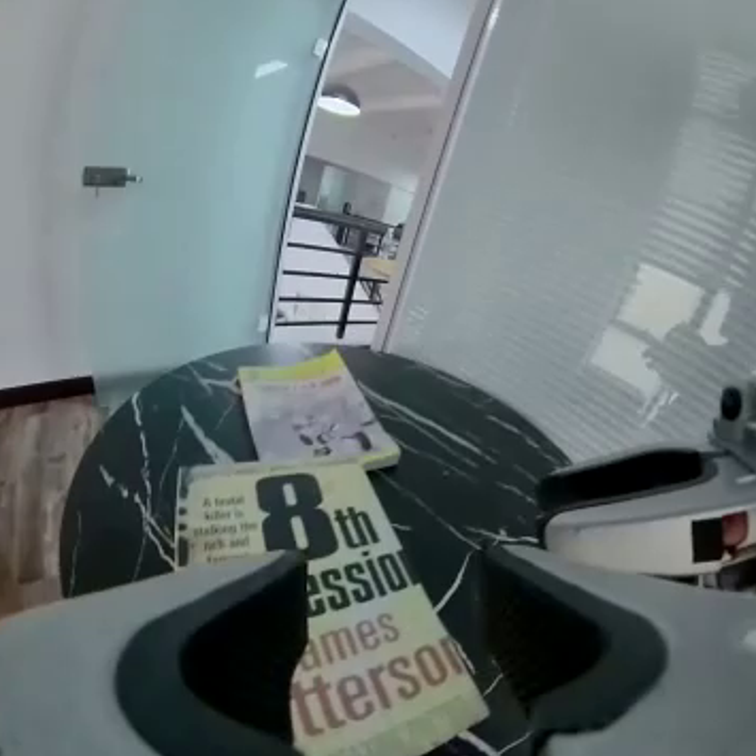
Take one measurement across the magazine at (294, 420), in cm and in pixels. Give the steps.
Real size ≈ 18.2 cm
Endpoints: (250, 429), (370, 406)
Size in the image = √((370 − 250)² + (429 − 406)²) = 122 px
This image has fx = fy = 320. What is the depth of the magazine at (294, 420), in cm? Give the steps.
Distance from the camera = focal length × real size / size in the image = 320 × 18.2 / 122 = 47.7 cm
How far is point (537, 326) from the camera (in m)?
0.669
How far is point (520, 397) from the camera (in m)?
0.716
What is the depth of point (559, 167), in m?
0.562
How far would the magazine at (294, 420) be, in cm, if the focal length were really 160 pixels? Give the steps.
Distance from the camera = focal length × real size / size in the image = 160 × 18.2 / 122 = 23.9 cm
